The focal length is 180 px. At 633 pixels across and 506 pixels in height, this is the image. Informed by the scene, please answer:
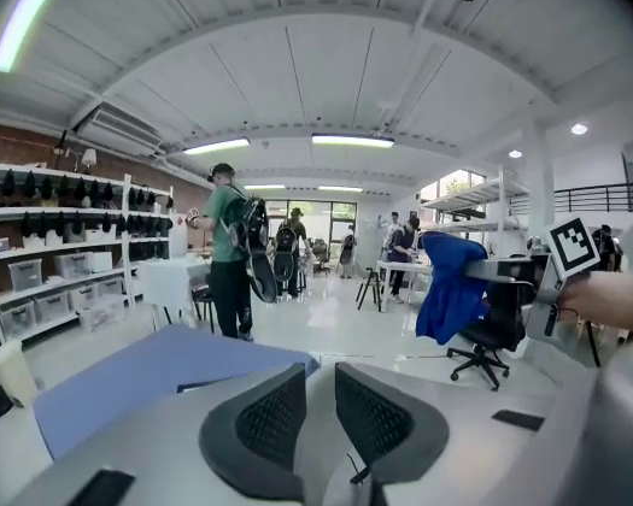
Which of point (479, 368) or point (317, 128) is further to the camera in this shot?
point (317, 128)

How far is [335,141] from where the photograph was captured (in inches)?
99.25

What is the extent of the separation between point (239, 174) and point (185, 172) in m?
1.486

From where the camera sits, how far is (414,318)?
92.42 inches

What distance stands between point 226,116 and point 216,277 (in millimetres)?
2576

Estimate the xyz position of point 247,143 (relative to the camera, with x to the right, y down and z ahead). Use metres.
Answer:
(-1.075, -1.740, 2.597)

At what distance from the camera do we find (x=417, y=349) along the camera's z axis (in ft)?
5.160

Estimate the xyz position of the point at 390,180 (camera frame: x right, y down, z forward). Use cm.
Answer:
(192.5, -196.8, 450.6)

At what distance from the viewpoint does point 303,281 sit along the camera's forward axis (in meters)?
3.832

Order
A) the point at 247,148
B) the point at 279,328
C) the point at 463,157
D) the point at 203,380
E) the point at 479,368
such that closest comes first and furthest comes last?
the point at 203,380 → the point at 479,368 → the point at 279,328 → the point at 463,157 → the point at 247,148

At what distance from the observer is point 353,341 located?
5.939 ft

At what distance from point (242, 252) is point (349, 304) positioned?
218.1 centimetres

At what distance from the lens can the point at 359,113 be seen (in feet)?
7.532

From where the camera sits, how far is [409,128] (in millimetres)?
2409

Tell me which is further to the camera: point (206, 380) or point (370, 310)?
point (370, 310)

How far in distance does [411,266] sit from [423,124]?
220.4 centimetres

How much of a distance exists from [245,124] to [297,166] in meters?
1.973

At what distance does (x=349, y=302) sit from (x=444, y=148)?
3215 mm

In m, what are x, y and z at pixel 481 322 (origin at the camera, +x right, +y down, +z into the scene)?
(1.498, 0.589, 1.213)

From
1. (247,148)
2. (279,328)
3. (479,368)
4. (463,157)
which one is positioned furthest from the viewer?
(247,148)

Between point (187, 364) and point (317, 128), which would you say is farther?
point (317, 128)

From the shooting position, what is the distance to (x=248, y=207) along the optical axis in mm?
1314

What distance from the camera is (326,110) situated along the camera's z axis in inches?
89.81
